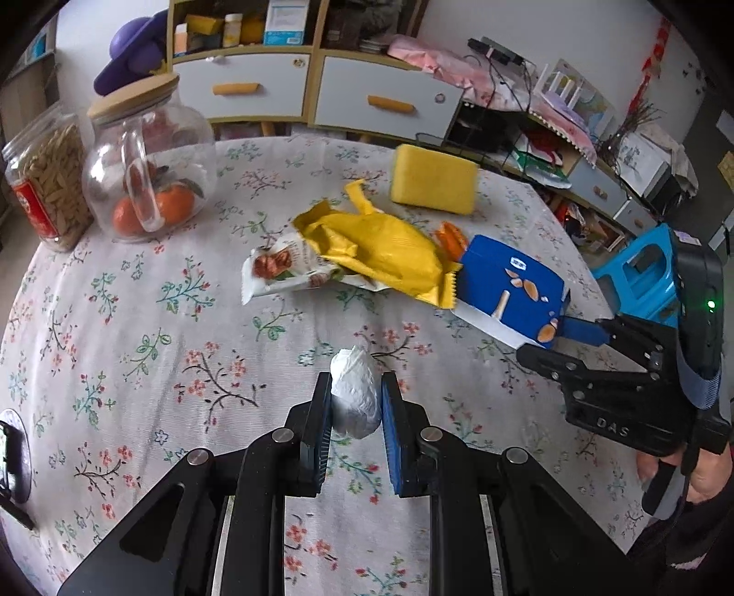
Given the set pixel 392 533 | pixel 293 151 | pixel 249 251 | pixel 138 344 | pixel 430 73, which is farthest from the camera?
pixel 430 73

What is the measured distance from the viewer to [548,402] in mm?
190

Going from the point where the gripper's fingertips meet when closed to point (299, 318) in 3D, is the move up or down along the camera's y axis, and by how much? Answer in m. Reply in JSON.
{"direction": "up", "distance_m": 0.028}

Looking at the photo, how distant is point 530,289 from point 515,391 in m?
0.081

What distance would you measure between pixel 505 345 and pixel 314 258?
0.167 meters

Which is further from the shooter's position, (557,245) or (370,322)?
(557,245)

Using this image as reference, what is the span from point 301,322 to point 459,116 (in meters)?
0.781

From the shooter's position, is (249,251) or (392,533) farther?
(249,251)

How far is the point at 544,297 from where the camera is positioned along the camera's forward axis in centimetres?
17.0

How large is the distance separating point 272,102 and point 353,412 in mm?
758

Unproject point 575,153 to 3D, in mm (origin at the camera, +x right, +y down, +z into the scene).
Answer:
(804, -572, 689)

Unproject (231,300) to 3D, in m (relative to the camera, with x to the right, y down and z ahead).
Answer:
(-0.087, -0.006, 0.179)

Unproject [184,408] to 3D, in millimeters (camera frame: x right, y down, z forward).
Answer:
(-102, 59, 135)

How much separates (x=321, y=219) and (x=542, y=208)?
0.389 metres

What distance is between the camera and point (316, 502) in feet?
0.411

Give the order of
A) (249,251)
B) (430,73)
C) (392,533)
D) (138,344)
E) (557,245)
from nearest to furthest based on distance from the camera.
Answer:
1. (392,533)
2. (138,344)
3. (249,251)
4. (557,245)
5. (430,73)

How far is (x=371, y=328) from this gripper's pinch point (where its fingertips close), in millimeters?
64

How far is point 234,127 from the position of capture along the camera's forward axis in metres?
0.657

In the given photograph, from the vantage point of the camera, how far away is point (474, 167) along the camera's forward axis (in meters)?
0.255

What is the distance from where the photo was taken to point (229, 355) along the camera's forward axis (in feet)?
0.524

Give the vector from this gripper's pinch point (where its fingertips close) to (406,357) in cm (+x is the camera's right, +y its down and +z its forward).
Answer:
(3.3, -0.2, 5.7)

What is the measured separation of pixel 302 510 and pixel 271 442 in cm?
8.8

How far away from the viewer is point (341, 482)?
134mm

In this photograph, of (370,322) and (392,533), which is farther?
(370,322)

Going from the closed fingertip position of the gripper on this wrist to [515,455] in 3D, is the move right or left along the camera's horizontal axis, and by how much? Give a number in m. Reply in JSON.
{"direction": "right", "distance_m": 0.043}

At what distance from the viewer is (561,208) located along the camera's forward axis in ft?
3.052

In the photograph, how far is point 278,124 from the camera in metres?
0.649
